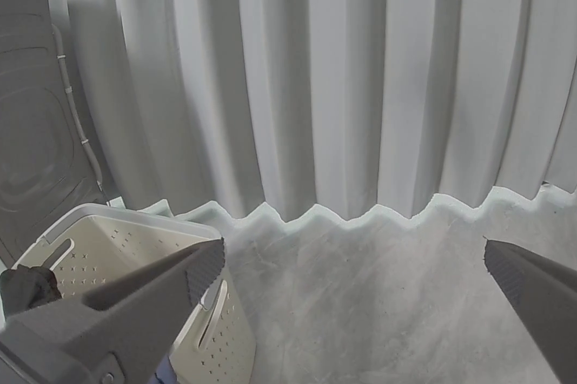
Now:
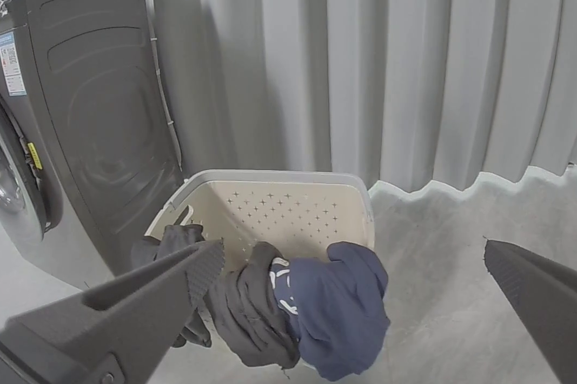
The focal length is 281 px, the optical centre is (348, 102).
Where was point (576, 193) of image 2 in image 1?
[549, 220]
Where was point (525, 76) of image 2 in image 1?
[482, 85]
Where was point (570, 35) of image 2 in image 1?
[541, 35]
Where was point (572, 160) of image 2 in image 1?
[547, 179]
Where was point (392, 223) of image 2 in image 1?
[320, 255]
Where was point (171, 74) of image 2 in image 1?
[90, 90]
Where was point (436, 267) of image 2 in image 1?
[357, 312]
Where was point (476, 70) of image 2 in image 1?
[416, 80]
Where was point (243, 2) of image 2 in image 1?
[151, 12]
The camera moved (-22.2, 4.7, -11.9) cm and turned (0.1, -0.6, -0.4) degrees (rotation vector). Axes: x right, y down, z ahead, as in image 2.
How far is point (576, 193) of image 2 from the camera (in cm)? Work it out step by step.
Same point in image 1: (549, 220)
Lens distortion: too large to triangulate
Depth ≈ 91.4 cm
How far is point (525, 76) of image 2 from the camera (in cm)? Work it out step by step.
Same point in image 1: (482, 85)
Lens distortion: too large to triangulate
Depth ≈ 87.5 cm
